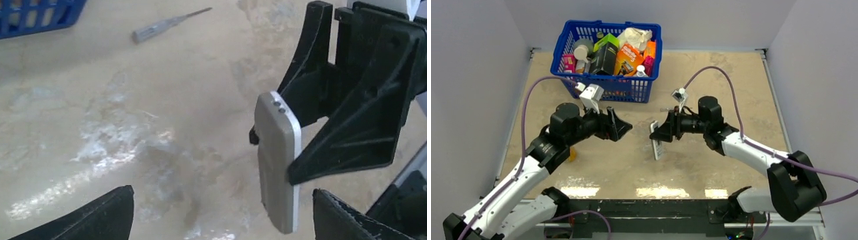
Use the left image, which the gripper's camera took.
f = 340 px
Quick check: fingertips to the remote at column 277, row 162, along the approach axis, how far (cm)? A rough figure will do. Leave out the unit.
7
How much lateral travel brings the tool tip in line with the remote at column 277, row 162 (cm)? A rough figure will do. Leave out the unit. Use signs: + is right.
3
